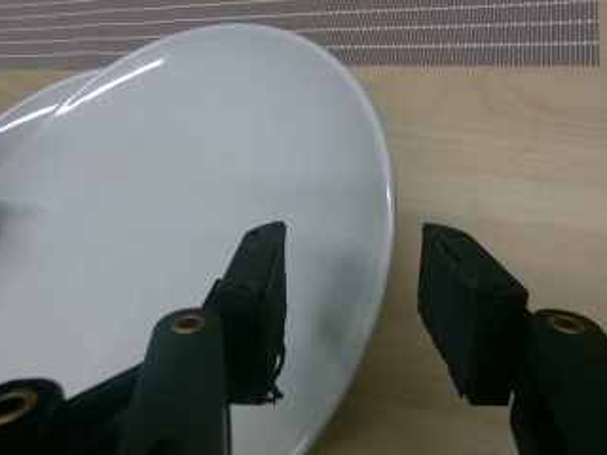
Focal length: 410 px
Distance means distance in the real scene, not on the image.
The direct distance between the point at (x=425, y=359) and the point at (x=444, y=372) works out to 7 mm.
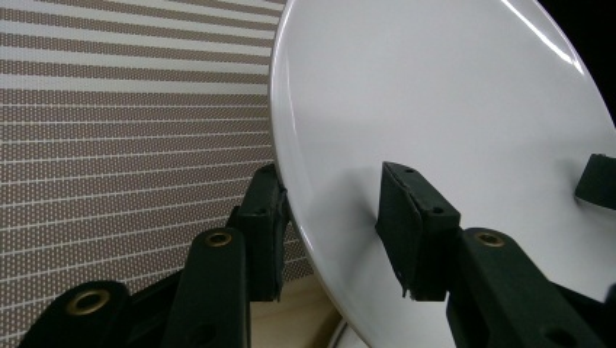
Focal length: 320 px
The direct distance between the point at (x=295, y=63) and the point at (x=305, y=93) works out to 11 mm.
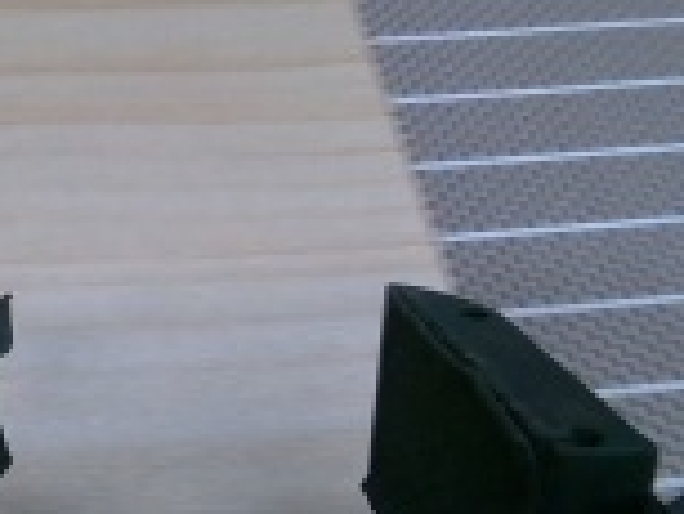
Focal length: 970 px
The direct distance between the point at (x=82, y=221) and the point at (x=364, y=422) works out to 48 mm.
